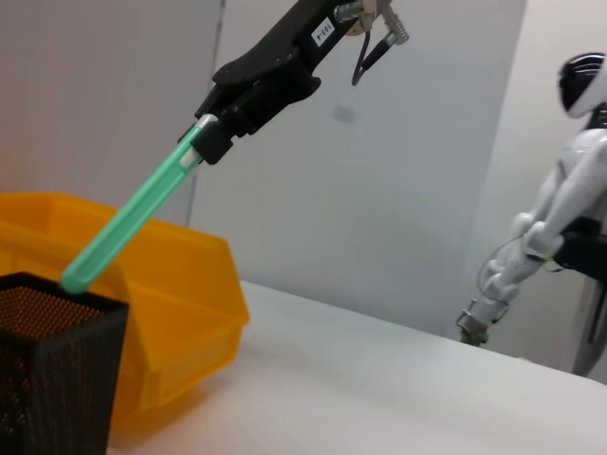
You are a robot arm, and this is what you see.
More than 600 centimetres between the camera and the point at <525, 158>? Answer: no
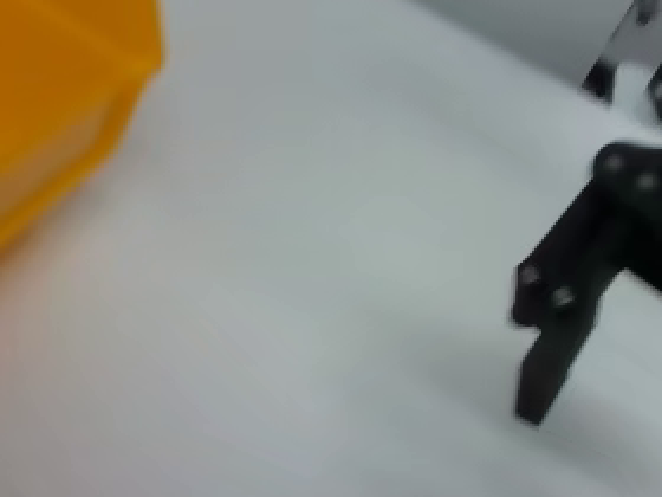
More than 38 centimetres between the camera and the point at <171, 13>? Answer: yes
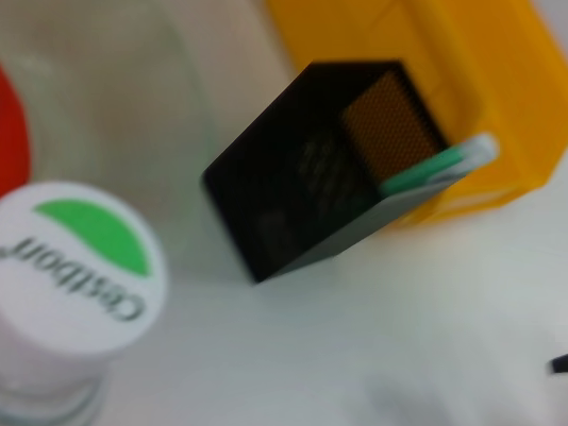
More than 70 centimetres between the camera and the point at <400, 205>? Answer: no
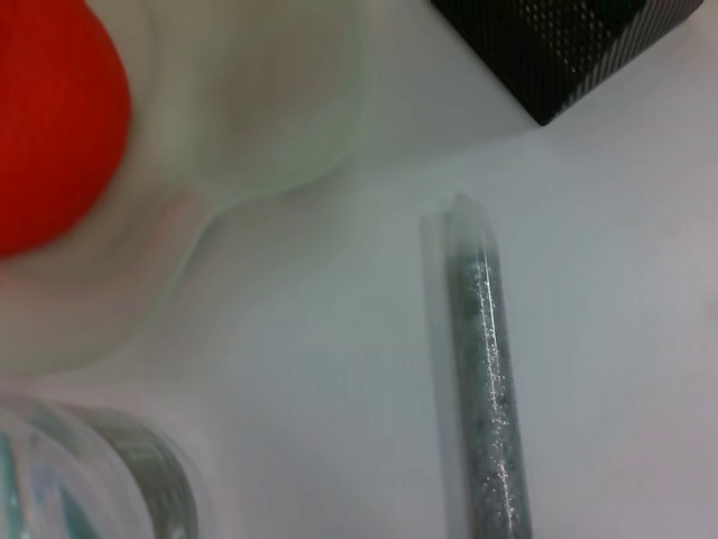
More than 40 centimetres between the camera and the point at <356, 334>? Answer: no
